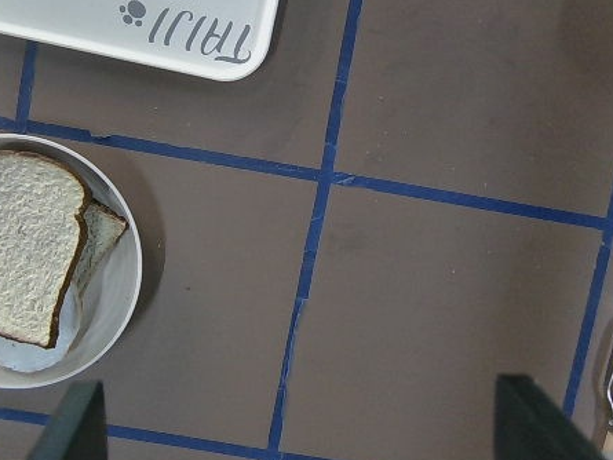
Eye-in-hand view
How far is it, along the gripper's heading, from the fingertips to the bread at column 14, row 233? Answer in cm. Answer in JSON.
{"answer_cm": 32.0}
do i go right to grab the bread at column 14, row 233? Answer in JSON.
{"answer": false}
